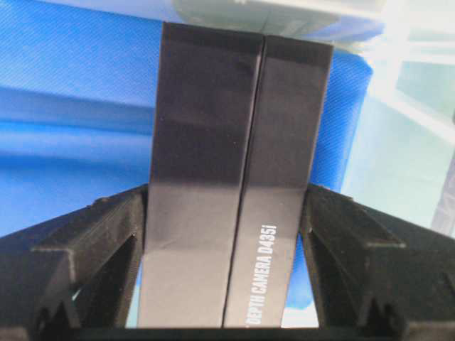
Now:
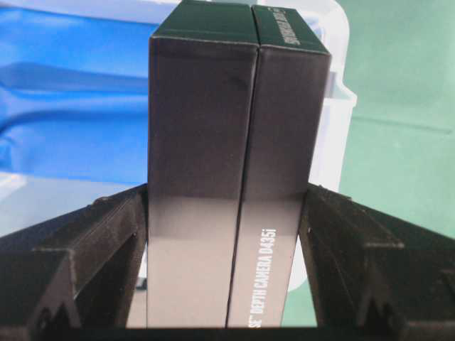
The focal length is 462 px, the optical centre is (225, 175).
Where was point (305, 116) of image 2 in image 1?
moved
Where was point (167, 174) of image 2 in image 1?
moved
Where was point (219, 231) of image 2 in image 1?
moved
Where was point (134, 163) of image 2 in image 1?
hidden
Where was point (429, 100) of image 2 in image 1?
out of view
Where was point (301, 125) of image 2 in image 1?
moved
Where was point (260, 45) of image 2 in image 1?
moved
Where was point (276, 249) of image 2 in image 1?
moved
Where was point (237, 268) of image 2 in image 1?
moved
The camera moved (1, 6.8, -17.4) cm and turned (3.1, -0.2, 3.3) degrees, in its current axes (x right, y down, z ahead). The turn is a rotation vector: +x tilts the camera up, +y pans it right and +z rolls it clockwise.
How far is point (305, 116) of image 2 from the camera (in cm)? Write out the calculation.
Match in image 1: it moved, so can't triangulate
Depth ≈ 12.5 cm
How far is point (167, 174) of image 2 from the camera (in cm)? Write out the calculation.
Match in image 1: it moved, so can't triangulate
Depth ≈ 13.1 cm
